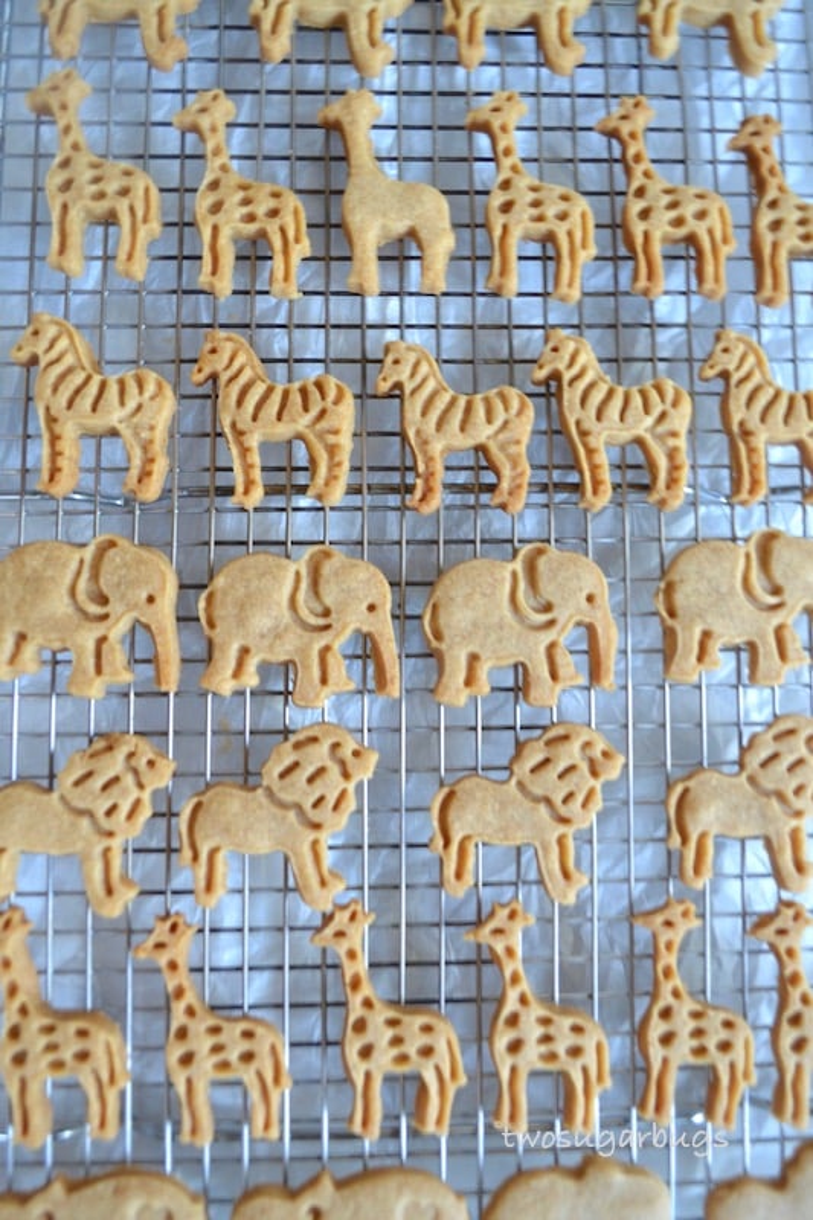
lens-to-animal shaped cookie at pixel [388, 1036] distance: 383 millimeters.
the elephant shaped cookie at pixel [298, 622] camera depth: 393 millimeters.
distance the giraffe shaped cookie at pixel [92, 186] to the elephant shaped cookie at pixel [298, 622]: 119 millimeters.
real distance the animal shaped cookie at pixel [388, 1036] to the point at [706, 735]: 110 millimeters.
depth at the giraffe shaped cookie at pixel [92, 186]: 409 millimeters.
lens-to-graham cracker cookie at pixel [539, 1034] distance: 385 millimeters.
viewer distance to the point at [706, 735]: 420 millimeters.
